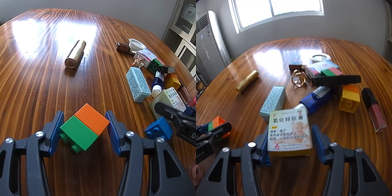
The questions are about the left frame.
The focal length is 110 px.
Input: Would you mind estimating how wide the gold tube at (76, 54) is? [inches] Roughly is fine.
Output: Something like 1 in.
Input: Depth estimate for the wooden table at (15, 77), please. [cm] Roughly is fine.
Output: Close to 16 cm.
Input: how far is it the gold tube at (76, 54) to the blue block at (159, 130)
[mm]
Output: I'd say 180 mm.
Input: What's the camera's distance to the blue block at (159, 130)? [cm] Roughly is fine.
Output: Approximately 11 cm.
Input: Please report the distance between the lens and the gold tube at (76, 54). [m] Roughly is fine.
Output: It's about 0.19 m away.
